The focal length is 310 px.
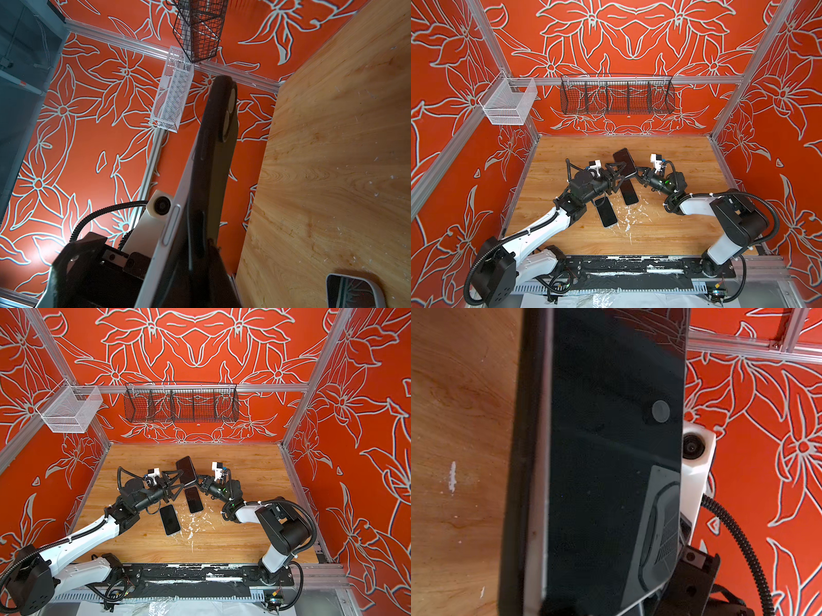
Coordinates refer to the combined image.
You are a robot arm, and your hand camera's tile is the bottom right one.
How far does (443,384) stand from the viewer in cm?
34.5

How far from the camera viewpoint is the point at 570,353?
0.094 meters

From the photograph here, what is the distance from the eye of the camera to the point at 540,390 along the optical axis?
9.0 cm

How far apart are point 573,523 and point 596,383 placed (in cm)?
4.0

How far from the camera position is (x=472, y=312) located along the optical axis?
1.188 feet

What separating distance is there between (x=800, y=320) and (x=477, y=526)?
665 millimetres

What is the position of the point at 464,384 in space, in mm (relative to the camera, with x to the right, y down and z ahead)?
(-140, -72, 365)

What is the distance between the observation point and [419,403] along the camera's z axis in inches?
12.92

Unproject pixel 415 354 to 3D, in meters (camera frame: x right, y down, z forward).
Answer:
(-0.156, -0.084, 0.319)

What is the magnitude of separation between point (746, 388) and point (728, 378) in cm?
5.5

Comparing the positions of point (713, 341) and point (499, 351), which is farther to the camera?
point (713, 341)

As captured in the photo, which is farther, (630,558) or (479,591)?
(479,591)

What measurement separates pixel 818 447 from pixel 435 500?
0.709 metres

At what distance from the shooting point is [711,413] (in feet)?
2.472

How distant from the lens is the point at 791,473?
2.154 feet

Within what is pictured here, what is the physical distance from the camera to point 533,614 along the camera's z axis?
9.1cm

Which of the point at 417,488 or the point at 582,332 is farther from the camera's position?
the point at 417,488
